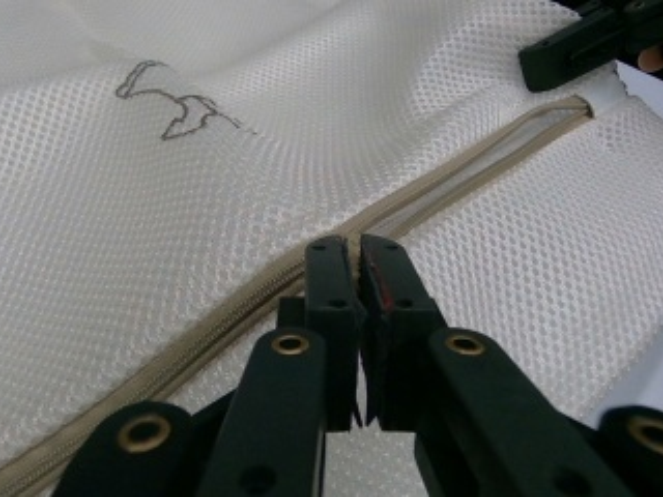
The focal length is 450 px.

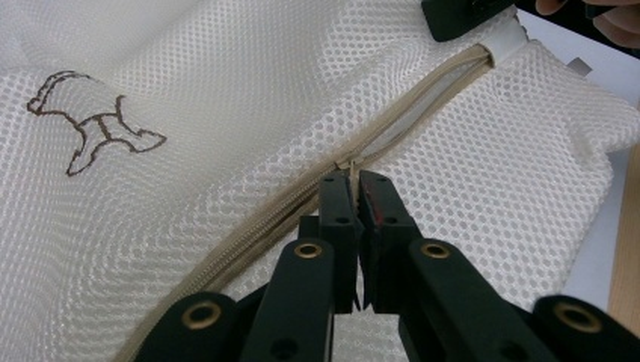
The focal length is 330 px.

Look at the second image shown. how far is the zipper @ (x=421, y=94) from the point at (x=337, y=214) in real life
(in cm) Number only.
8.7
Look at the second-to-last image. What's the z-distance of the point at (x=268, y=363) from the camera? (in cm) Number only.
6.7
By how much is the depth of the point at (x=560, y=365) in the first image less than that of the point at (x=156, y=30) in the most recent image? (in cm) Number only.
8.3
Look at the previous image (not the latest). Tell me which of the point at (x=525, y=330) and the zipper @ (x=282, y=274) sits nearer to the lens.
zipper @ (x=282, y=274)
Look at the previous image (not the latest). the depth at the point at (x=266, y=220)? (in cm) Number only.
15.5
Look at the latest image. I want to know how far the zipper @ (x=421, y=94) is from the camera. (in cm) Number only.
14.2
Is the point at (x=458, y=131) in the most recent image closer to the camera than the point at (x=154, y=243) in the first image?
yes
